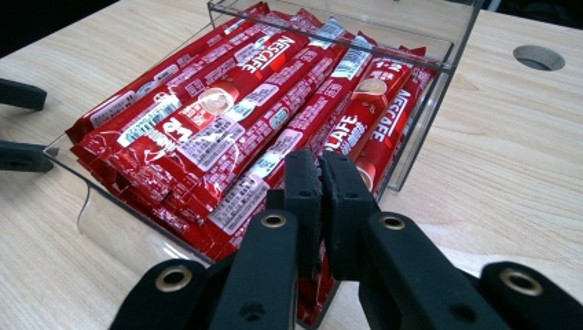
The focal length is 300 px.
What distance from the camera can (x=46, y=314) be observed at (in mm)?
187

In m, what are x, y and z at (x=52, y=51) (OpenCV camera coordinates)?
(-0.302, -0.144, 0.376)

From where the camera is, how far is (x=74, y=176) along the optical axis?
253mm

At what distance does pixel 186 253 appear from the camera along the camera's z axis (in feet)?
0.373

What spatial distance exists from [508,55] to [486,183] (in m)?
0.193

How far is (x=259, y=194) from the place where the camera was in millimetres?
120

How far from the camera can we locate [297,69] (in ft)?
0.500

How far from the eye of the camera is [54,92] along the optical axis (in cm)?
32.7

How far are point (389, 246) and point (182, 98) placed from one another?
0.121 meters

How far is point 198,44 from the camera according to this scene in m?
0.180

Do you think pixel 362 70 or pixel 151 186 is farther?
pixel 362 70

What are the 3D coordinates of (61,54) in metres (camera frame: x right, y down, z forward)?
(-0.288, -0.138, 0.371)

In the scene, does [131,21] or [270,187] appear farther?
[131,21]

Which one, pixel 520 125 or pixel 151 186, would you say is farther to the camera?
pixel 520 125

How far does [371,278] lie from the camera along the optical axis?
2.87 inches

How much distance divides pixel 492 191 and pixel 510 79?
0.154m

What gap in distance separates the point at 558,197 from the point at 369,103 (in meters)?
0.191

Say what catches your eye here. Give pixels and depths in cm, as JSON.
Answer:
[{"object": "packets", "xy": [224, 120], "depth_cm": 12.8}]
